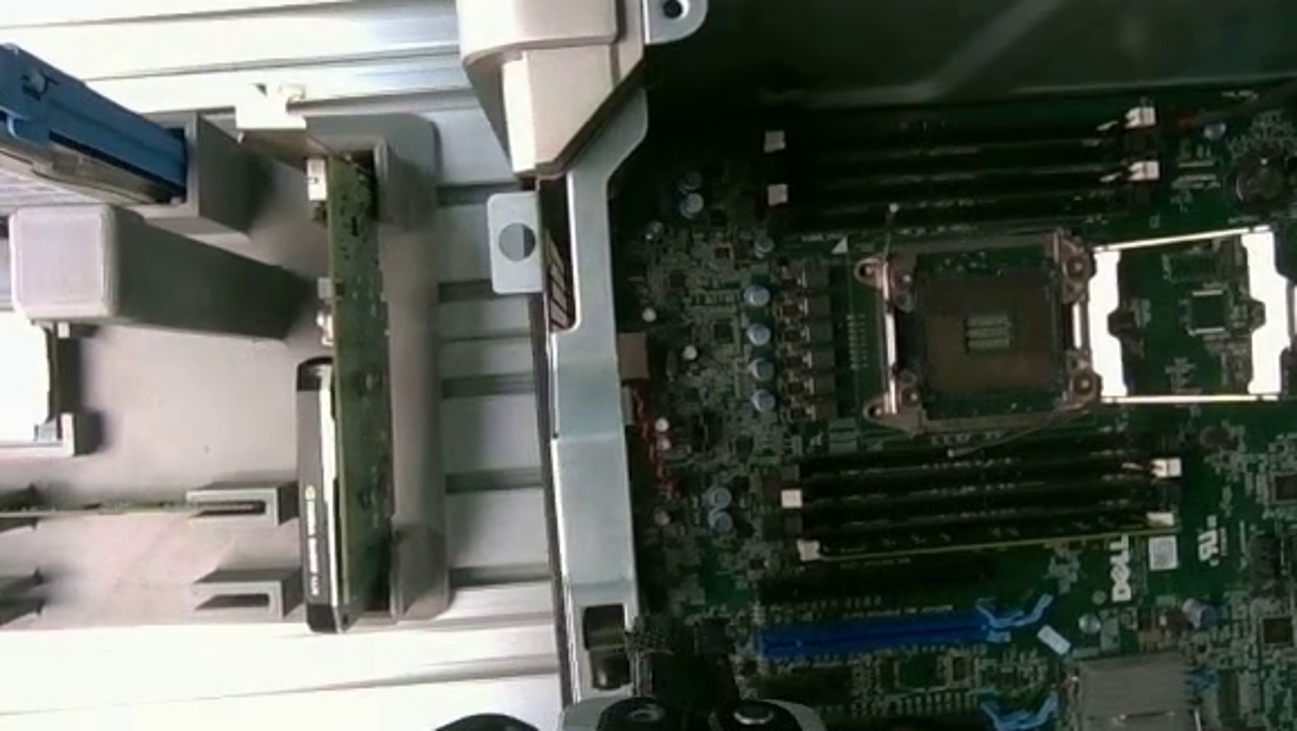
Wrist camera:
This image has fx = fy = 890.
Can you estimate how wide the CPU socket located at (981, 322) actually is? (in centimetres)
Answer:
Close to 8.3 centimetres.
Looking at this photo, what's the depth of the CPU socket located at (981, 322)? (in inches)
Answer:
It's roughly 13.8 inches from the lens.
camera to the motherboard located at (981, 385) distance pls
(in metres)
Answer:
About 0.352 metres from the camera.
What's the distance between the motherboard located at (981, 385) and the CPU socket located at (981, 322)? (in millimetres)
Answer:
25 millimetres or so.
